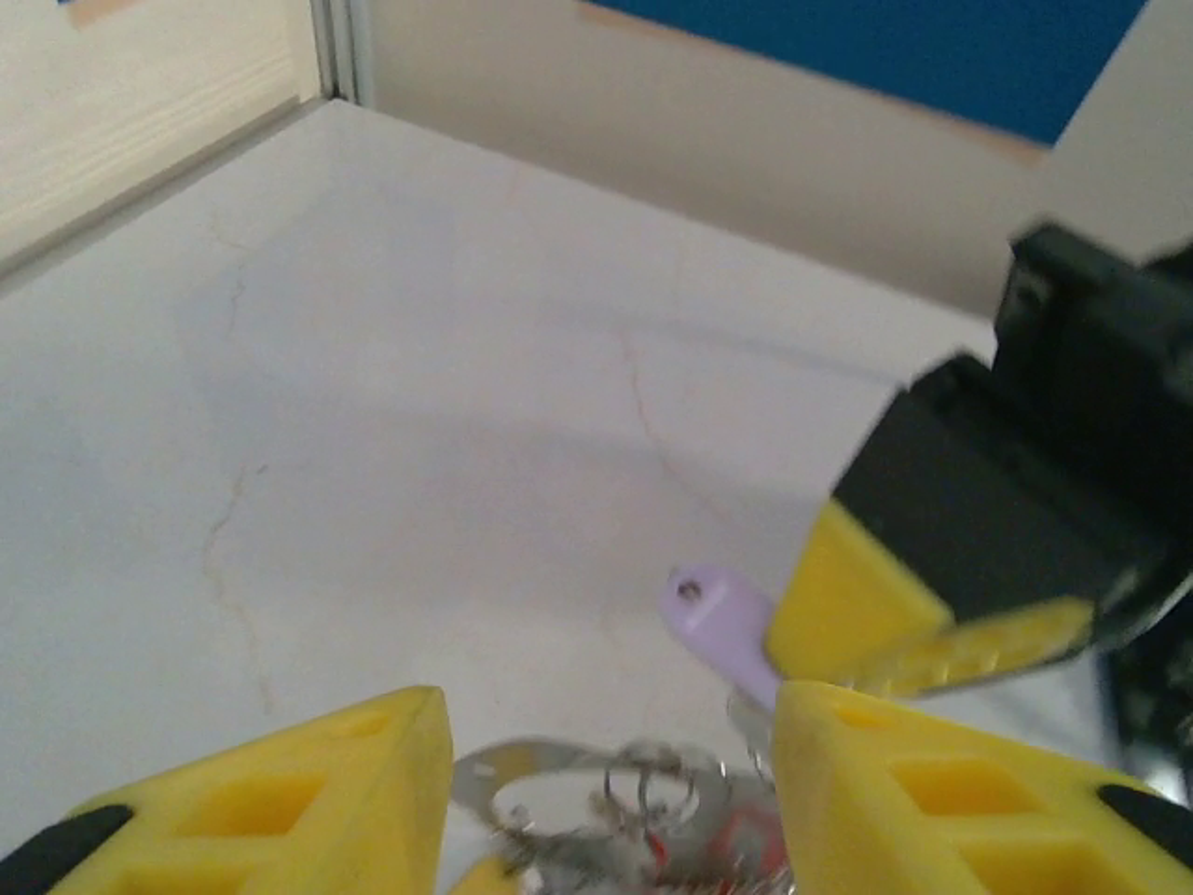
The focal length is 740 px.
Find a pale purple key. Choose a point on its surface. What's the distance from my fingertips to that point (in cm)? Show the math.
Where the fingertips would meet: at (609, 719), depth ≈ 9.4 cm
Pale purple key: at (714, 610), depth ≈ 17.4 cm
Forward = object depth − fingertip depth = 17.4 − 9.4 = 8.0 cm
Right of the fingertips ≈ 2.6 cm
Down from the fingertips ≈ 0.4 cm
Total distance = √(forward² + right² + down²) = √(8.0² + 2.6² + 0.4²) = 8.4 cm
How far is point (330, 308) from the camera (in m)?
0.509
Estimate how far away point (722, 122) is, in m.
0.653
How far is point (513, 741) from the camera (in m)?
0.337
